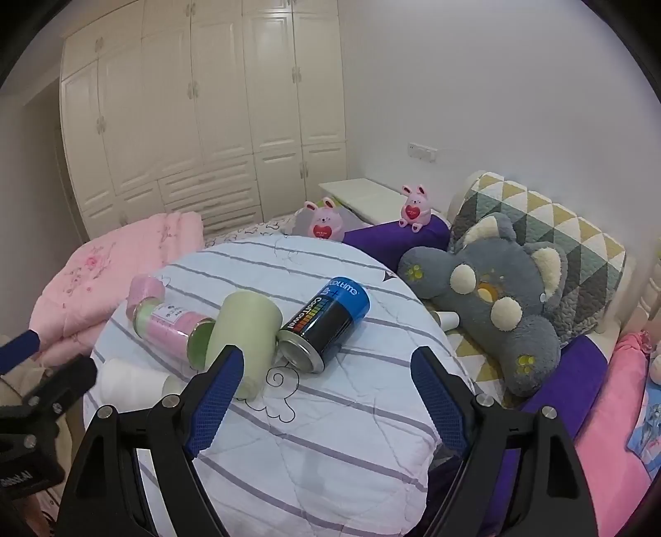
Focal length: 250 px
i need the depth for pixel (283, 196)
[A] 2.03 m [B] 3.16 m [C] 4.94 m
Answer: A
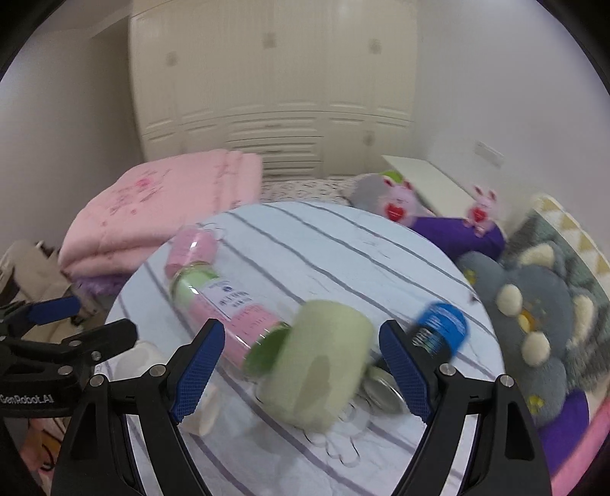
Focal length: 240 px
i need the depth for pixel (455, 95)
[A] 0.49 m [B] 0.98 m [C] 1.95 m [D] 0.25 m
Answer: B
